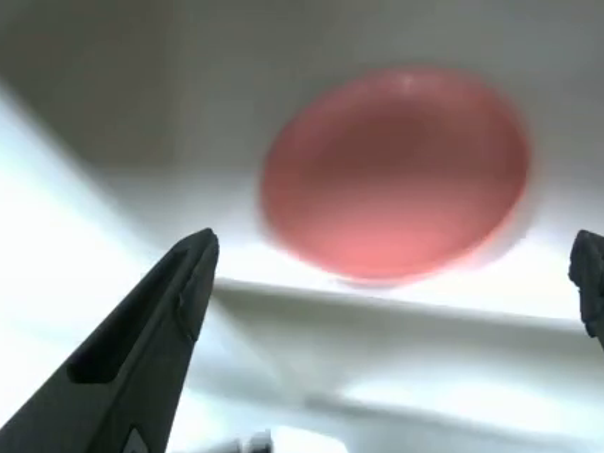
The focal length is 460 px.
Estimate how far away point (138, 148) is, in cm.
34.9
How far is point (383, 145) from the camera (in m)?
0.291
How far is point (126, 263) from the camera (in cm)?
26.9
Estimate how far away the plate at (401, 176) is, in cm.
27.6
